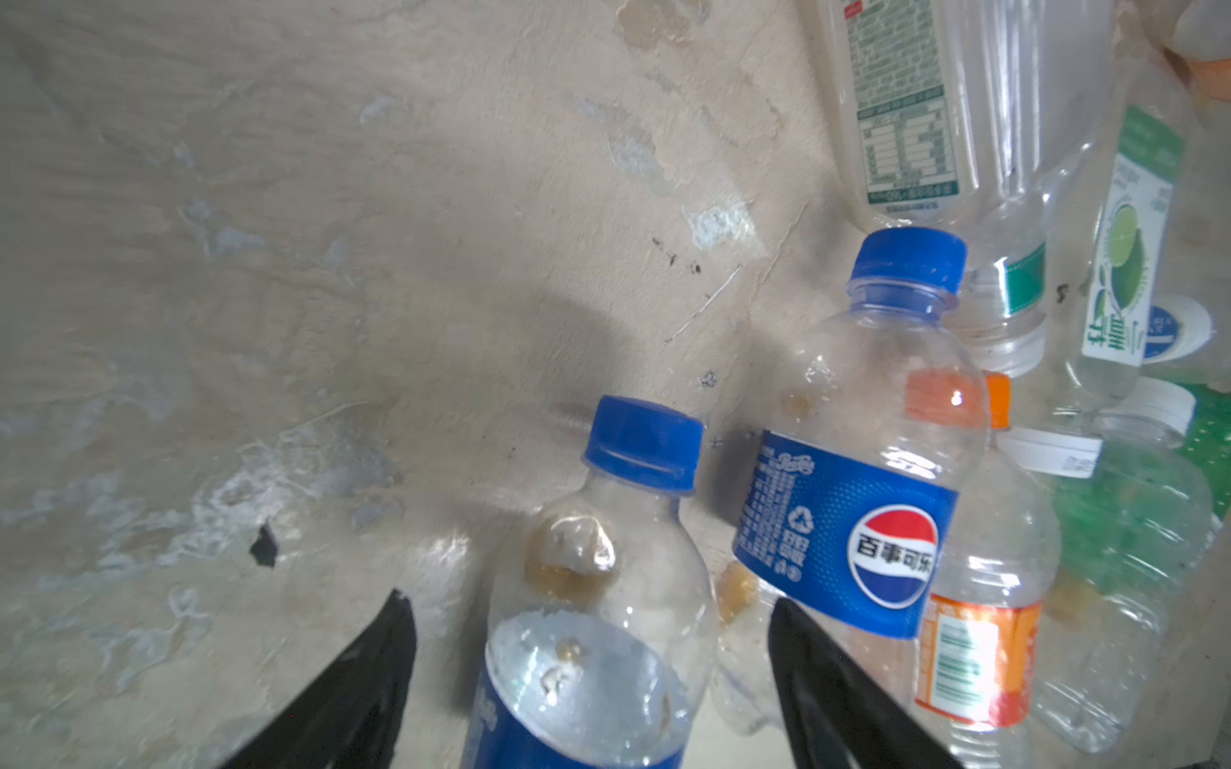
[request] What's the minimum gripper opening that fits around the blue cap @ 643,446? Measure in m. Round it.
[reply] about 0.02 m
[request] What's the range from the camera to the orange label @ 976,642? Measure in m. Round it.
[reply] about 0.14 m
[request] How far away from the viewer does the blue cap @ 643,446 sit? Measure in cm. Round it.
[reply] about 11 cm
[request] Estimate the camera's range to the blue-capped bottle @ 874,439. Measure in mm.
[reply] about 124 mm
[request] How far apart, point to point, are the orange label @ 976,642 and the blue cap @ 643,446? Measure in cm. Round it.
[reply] about 14 cm
